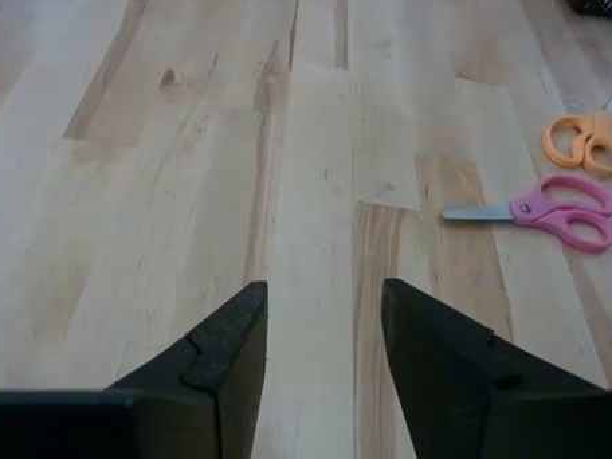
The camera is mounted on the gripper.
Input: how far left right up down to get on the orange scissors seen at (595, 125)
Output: 0.219 metres right, 0.013 metres up
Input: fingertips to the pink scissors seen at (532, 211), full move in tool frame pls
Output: 0.139 metres right, 0.029 metres down, 0.154 metres forward
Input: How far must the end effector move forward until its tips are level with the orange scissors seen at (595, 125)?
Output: ~0.230 metres
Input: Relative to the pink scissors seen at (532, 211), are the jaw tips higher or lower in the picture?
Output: lower
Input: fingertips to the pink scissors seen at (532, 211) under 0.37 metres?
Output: yep
